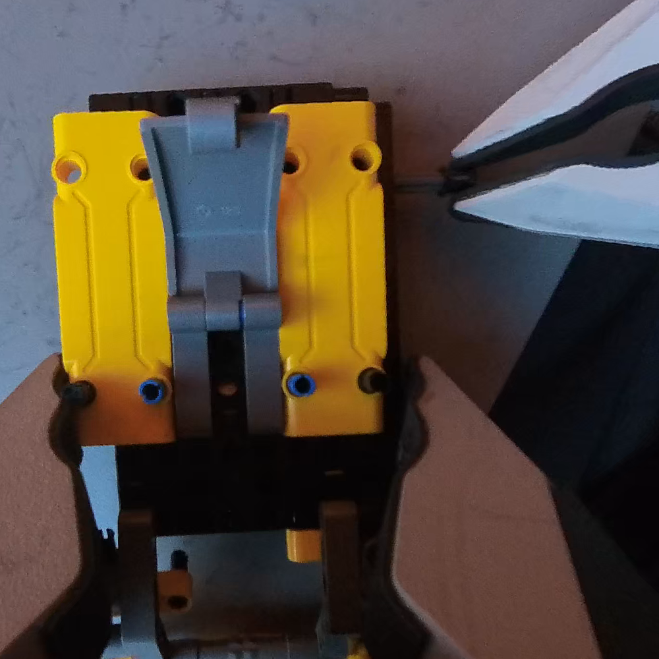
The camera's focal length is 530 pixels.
Q1. Now determine: point 589,288 or point 570,422, which is farther from the camera?
A1. Point 570,422 sits farther back.

Q2. What is the distance between the camera and point 562,578?
A2. Looks like 7.5 centimeters.

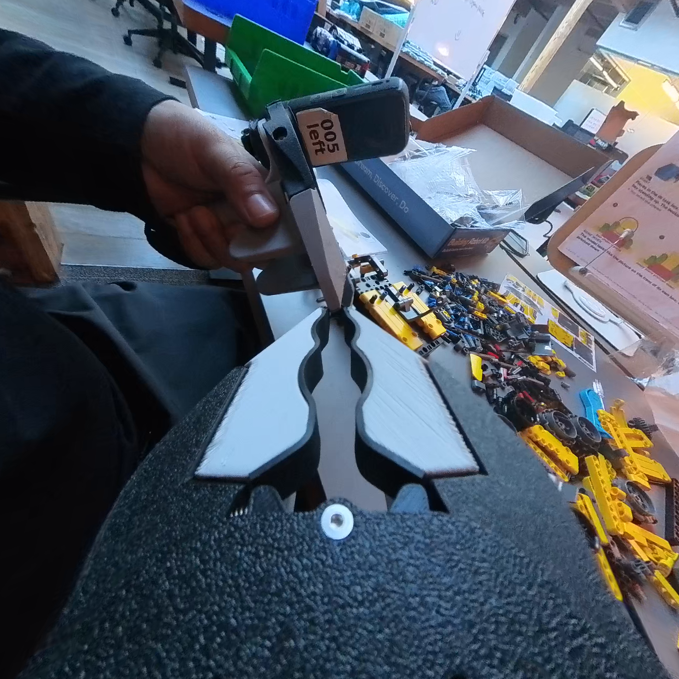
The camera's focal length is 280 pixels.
Q3. Now determine: point 346,336 or point 238,448, which is farther from the camera?
A3. Point 346,336 sits farther back.

Q4. What is the distance between the camera and point 207,387?
A4. Looks like 28.5 centimeters.

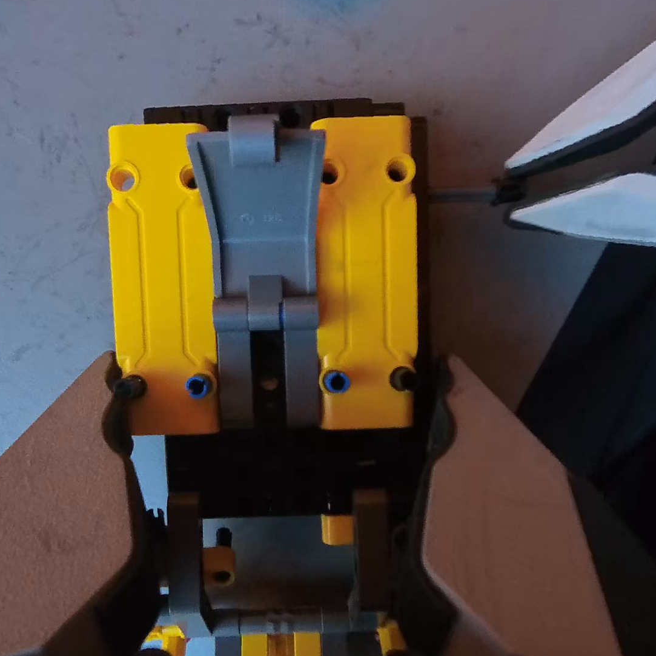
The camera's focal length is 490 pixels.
Q5. Now determine: point 607,325 or point 140,196, which is farther from the camera?
A5. Point 607,325 sits farther back.

Q6. What is the distance between the camera and point 311,530?
A6. Looks like 14.5 centimeters.

